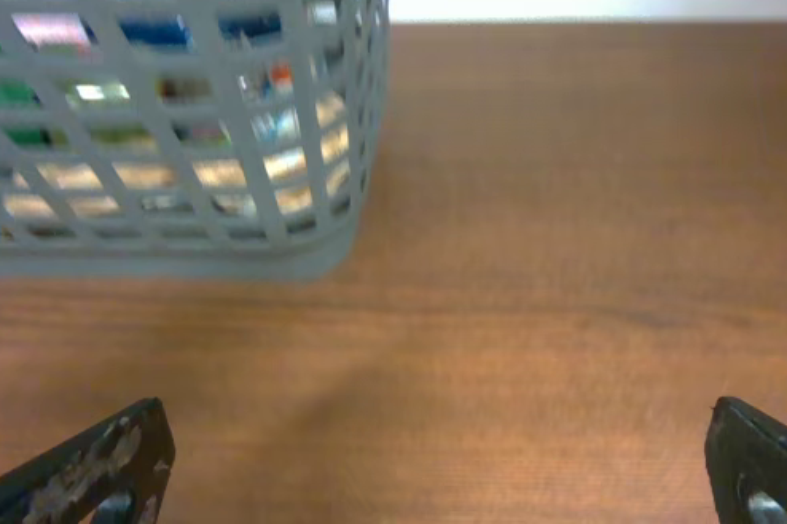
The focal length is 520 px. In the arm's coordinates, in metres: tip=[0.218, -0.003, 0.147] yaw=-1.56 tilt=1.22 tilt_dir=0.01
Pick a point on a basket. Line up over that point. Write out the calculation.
Basket: at (161, 246)
Going straight down, the gripper lands: below the picture
Error right in the picture ~ -0.164 m
Error up in the picture ~ 0.164 m
Picture right, in the arm's axes = (cos(yaw), sin(yaw)) = (cos(-1.56), sin(-1.56)) = (0.011, -1.000)
Picture up, in the arm's axes = (-sin(yaw), cos(yaw)) = (1.000, 0.011)
Move = error right * picture right + error up * picture up = -0.164 * (0.011, -1.000) + 0.164 * (1.000, 0.011) = (0.162, 0.166) m
Target = tip + move = (0.218, -0.003) + (0.162, 0.166) = (0.380, 0.163) m
Distance to move = sqrt(0.162**2 + 0.166**2) = 0.232 m
Already lined up (within 0.02 m)? 0.232 >= 0.02, so no
